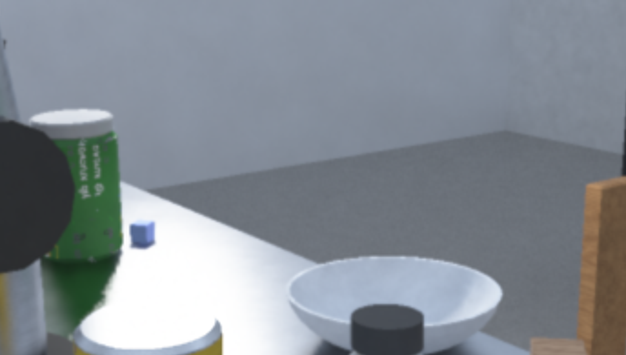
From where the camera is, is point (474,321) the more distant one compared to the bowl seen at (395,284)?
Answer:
No.
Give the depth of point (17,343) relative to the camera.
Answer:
Roughly 0.652 m.
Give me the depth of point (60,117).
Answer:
Roughly 0.994 m.
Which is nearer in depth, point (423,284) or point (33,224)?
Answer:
Point (33,224).
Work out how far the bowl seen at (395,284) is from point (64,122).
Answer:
Roughly 0.330 m.
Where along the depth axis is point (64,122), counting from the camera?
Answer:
Roughly 0.967 m.
